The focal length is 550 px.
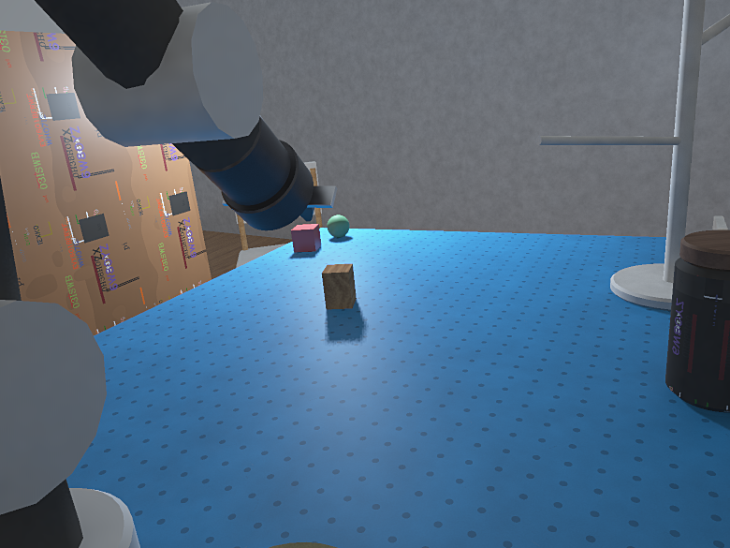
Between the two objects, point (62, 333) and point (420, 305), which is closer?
point (62, 333)

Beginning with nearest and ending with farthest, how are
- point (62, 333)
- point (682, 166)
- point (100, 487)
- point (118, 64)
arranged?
point (62, 333), point (118, 64), point (100, 487), point (682, 166)

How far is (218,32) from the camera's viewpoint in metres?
0.389

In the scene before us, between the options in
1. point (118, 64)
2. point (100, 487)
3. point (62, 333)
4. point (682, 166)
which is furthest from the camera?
point (682, 166)

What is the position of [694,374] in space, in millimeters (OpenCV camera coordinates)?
(249, 76, 419)

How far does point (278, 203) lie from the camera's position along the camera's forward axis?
52.1cm

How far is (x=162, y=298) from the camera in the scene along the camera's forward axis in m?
1.226

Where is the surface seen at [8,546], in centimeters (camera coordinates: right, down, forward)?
(-16.9, 12.9, 26.2)

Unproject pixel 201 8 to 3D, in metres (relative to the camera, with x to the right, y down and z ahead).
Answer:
(-0.111, -0.179, 0.374)

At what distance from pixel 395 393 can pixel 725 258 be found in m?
0.274

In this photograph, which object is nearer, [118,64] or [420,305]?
[118,64]

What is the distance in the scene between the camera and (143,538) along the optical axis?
35.2cm

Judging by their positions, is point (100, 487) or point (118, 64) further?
point (100, 487)

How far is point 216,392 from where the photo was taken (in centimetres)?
52.5

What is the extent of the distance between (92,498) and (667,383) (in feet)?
1.412

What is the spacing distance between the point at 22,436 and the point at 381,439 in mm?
252

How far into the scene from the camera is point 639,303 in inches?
24.36

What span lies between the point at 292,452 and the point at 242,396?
108mm

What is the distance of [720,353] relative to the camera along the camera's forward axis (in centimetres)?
40.3

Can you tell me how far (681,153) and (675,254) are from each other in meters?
0.114

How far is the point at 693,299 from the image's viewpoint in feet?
1.332

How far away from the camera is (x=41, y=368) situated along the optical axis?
256mm

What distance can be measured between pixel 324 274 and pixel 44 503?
44.1cm
